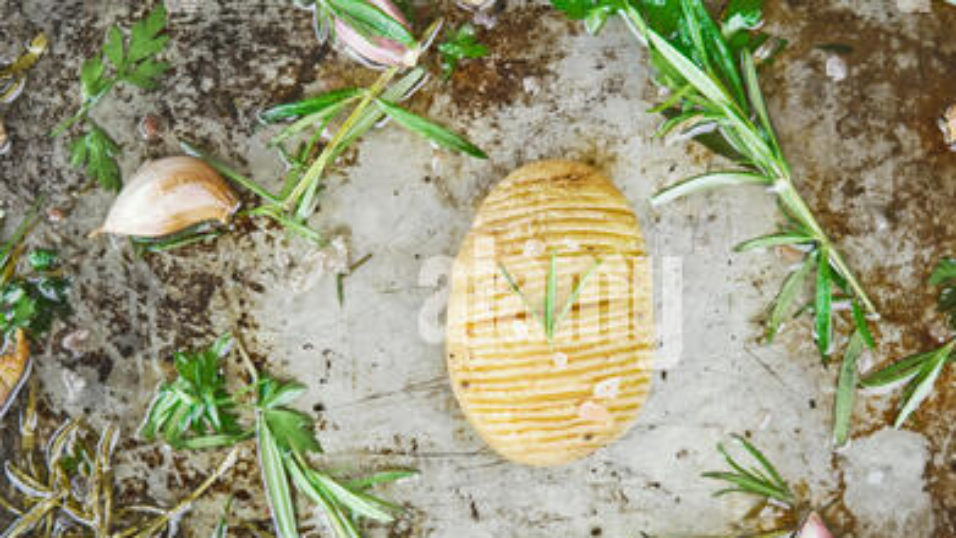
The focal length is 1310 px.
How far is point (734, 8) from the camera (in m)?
0.29
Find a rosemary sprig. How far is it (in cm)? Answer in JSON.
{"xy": [724, 121], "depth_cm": 28.4}
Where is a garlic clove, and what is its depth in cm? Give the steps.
Location: (169, 199)
Opposite edges: (94, 233), (228, 184)
Size in pixels = √((228 − 94)² + (233 − 184)²) = 143 px
Actual size ≈ 3.2 cm
Depth = focal length × actual size / size in pixels = 1310 × 3.2 / 143 = 29.3 cm
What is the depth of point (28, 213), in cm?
30.2
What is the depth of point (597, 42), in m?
0.30
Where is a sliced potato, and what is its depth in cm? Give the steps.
Location: (588, 331)
Opposite edges: (544, 463), (558, 162)
Size in pixels = √((558 − 544)² + (463 − 162)²) = 301 px
Actual size ≈ 6.6 cm
Depth = focal length × actual size / size in pixels = 1310 × 6.6 / 301 = 28.7 cm
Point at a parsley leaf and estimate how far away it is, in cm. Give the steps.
Location: (108, 77)
Opposite edges: (84, 167), (157, 6)
Size in pixels = √((157 − 84)² + (167 − 6)²) = 177 px
Actual size ≈ 4.1 cm
Depth = focal length × actual size / size in pixels = 1310 × 4.1 / 177 = 30.3 cm
